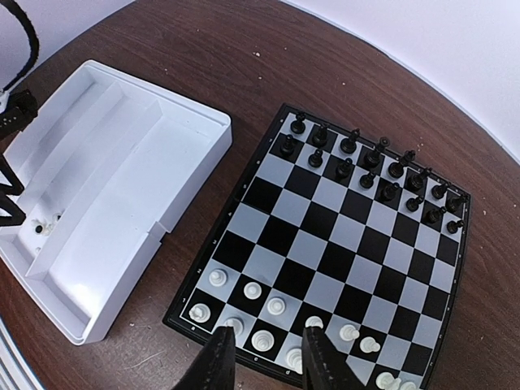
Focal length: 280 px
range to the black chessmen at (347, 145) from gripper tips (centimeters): 25.1
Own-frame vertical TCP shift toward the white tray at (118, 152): up
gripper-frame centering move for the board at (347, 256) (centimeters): right 8.0, down 7.4
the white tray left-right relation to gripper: left
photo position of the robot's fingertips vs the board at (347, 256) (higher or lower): lower
